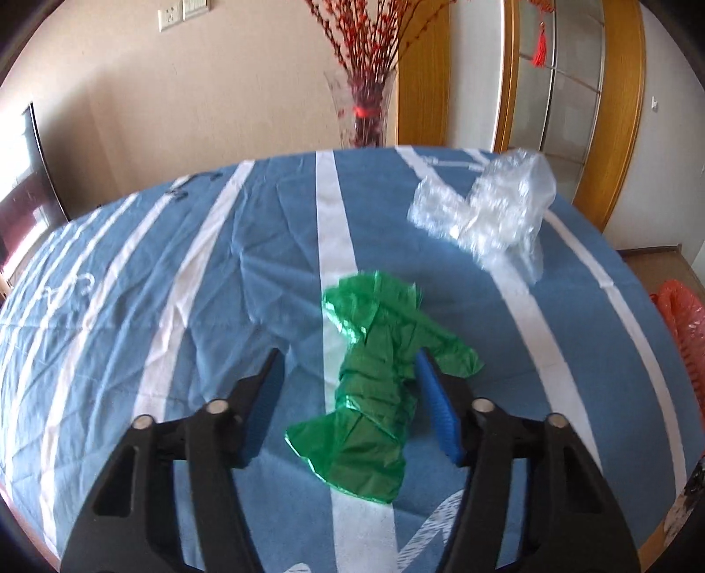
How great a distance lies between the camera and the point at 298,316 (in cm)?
17.5

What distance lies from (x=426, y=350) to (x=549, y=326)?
0.120 meters

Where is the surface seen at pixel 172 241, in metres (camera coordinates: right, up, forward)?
(-0.197, 0.052, 0.250)

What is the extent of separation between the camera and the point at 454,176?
0.325 meters

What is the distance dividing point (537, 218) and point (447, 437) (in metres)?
0.179

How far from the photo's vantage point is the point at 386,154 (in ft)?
1.256

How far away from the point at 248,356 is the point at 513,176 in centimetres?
22.3

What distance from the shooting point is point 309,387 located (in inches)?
5.54

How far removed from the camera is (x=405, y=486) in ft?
0.332

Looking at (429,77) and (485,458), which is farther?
(429,77)

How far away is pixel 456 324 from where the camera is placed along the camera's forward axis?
0.543 ft

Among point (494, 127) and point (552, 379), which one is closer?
point (552, 379)

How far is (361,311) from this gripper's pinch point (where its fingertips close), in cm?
2.8

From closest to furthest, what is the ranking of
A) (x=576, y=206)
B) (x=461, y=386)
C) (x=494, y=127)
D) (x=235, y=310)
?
(x=461, y=386) < (x=235, y=310) < (x=494, y=127) < (x=576, y=206)

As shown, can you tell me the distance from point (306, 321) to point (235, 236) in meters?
0.132

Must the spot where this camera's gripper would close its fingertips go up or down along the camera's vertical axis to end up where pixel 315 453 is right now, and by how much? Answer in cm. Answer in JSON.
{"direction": "down", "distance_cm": 2.7}

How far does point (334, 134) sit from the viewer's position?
72.2 cm

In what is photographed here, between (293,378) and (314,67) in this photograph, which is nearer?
(293,378)

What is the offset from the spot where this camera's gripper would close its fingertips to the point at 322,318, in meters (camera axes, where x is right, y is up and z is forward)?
(-0.018, 0.015, 0.042)

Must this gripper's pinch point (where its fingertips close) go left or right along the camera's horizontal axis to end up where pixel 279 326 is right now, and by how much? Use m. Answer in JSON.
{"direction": "left", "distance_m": 0.046}

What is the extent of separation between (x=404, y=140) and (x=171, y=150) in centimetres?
75.6

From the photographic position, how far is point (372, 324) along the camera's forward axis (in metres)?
0.142

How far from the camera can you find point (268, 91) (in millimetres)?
596

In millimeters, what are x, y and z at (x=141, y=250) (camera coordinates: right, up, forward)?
(-246, 45, 246)

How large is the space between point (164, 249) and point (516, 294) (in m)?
0.336

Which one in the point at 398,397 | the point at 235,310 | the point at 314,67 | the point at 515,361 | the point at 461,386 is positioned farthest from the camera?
the point at 314,67

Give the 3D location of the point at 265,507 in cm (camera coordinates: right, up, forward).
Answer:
(-4.1, -10.6, 9.4)
